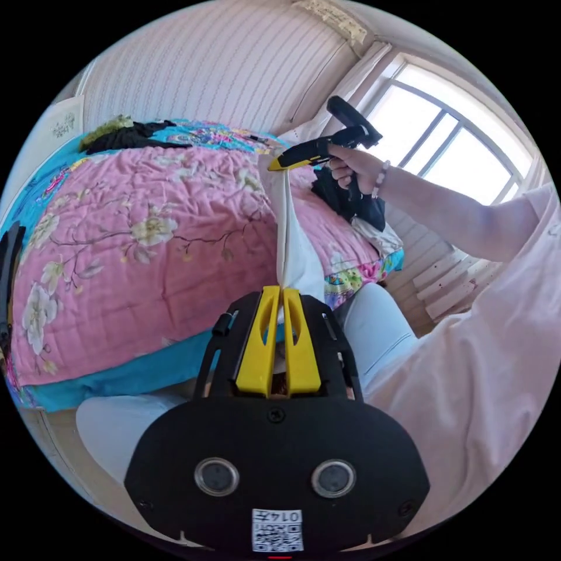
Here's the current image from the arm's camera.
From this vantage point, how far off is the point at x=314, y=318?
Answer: 9.2 centimetres.
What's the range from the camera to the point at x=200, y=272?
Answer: 27.9 centimetres.
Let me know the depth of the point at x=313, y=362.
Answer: 6.9 centimetres.
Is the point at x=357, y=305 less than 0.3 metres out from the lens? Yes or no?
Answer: No.
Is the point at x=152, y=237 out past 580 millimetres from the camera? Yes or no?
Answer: No.
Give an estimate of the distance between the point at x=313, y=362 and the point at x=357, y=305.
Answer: 47.7 centimetres.
